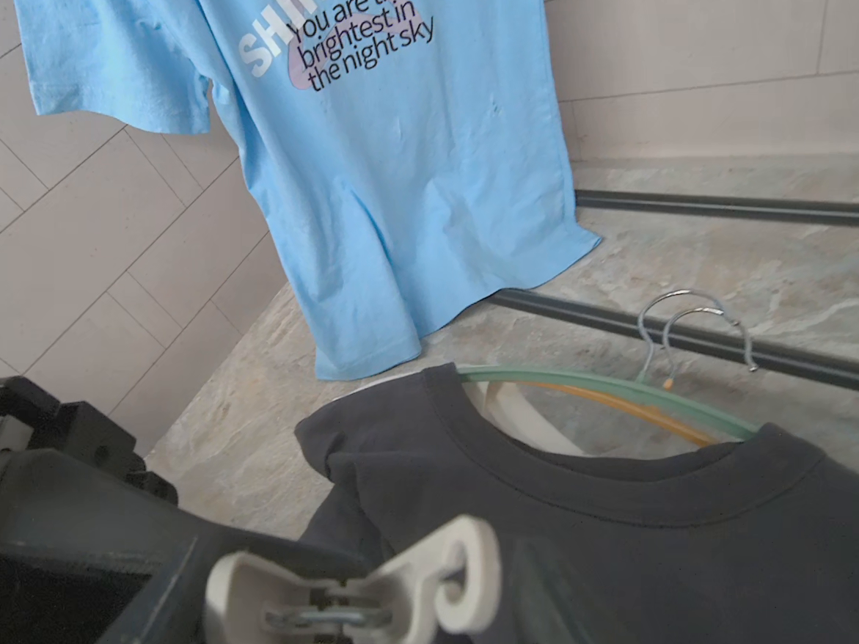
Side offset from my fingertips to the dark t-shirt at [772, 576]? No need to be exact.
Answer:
Right: 183 millimeters.
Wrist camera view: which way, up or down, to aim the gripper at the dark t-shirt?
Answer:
Down.
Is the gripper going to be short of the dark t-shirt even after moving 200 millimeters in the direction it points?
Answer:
Nope.
